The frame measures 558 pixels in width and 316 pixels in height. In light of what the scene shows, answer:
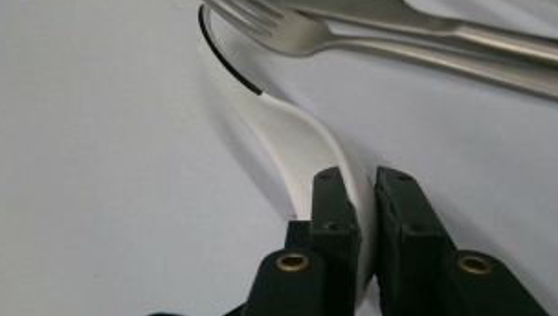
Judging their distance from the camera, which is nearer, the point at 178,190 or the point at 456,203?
the point at 456,203

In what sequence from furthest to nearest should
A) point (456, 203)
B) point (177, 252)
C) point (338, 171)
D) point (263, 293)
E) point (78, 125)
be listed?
point (78, 125)
point (177, 252)
point (456, 203)
point (338, 171)
point (263, 293)

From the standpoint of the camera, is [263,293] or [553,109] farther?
[553,109]

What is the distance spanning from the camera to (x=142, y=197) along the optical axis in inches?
6.43

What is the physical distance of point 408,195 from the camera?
0.09 m

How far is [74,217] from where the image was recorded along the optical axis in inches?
6.63

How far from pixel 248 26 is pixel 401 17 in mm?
70

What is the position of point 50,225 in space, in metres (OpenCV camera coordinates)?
(-0.092, 0.027, 0.170)

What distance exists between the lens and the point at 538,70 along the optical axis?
13.6 cm

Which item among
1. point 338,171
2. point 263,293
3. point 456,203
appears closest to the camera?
point 263,293

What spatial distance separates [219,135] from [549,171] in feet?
0.40

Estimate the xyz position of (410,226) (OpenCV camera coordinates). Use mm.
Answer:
(25, 13, 73)

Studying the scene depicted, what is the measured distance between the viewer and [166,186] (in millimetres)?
163

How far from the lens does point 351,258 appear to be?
0.07 meters

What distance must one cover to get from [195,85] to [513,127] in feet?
0.43

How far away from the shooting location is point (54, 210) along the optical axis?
0.570ft

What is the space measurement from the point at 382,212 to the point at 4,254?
0.517 feet

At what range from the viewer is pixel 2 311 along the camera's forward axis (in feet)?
0.51

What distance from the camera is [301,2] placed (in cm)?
18.9

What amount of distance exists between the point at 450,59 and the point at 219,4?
4.54 inches

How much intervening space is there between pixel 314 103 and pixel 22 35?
18.5cm

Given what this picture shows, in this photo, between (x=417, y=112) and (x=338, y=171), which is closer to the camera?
(x=338, y=171)

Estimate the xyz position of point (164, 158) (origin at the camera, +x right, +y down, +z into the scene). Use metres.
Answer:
(-0.047, 0.000, 0.170)
